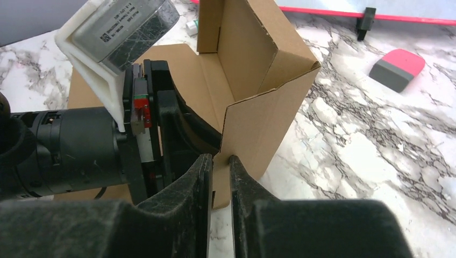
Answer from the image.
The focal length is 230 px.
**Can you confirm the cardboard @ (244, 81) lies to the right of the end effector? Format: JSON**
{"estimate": true}

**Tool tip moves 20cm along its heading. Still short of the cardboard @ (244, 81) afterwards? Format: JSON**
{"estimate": false}

